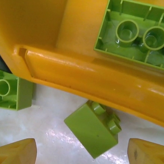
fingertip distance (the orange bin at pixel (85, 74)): 48 millimetres
